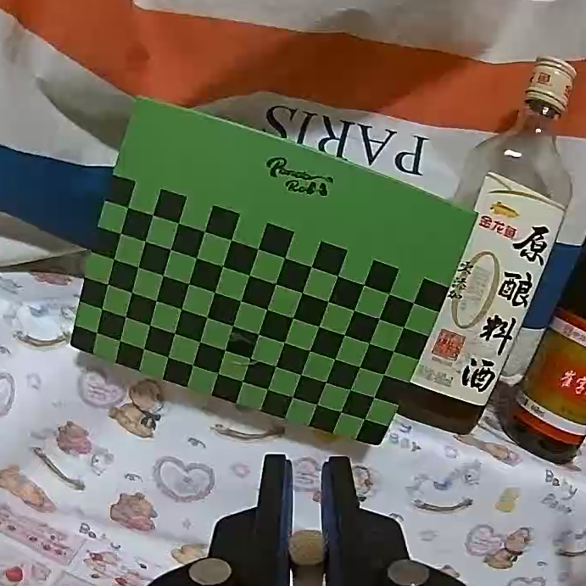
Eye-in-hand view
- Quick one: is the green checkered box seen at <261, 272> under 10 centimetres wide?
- No.
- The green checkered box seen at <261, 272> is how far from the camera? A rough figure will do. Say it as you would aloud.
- Twenty-five centimetres.
